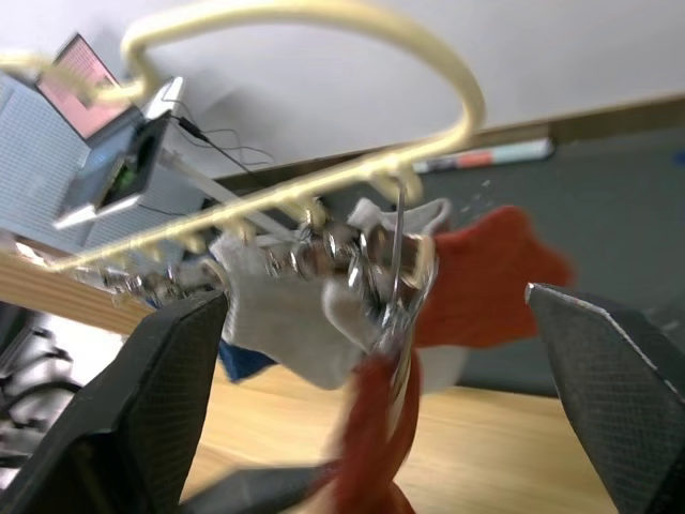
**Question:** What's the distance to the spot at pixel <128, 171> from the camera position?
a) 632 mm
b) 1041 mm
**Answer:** b) 1041 mm

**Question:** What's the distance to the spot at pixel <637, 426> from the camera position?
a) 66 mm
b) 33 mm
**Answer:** a) 66 mm

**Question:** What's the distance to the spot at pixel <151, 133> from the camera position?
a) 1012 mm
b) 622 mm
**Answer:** a) 1012 mm

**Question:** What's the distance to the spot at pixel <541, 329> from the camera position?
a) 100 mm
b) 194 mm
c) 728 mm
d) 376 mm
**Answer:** a) 100 mm

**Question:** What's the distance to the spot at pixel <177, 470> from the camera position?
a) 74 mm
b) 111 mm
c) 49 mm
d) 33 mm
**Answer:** a) 74 mm

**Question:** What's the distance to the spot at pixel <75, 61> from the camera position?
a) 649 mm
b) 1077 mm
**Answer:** b) 1077 mm

